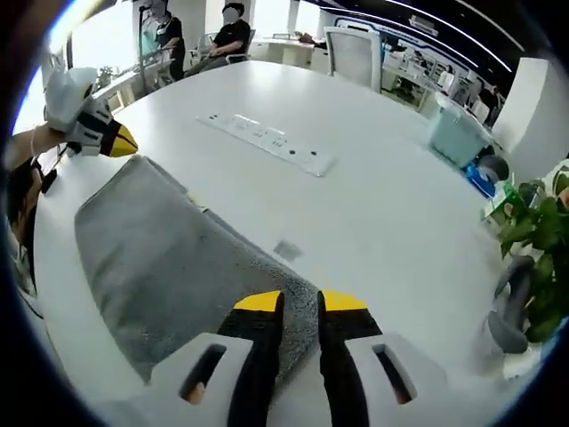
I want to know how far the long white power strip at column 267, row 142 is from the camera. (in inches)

Looks like 11.1 in.

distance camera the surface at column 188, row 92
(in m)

The camera is 0.430 m from the surface at column 188, row 92.

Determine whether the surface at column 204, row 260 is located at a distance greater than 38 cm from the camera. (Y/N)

N.

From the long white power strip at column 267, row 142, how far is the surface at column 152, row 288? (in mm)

About 255 mm.

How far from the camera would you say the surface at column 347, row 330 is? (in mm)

Its depth is about 66 mm.

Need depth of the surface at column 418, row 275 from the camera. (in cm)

The depth is 17.4 cm.

